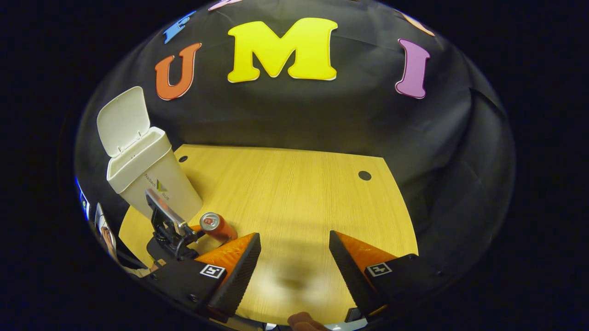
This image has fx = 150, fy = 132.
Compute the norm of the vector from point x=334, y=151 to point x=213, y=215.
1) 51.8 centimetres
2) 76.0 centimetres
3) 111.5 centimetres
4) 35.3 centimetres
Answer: 1
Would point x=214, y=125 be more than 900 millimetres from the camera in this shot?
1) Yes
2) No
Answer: 2
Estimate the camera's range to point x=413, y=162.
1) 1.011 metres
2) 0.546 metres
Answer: 2
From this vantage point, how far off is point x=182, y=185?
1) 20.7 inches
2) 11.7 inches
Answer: 2
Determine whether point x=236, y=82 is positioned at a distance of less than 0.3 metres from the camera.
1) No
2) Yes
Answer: 1
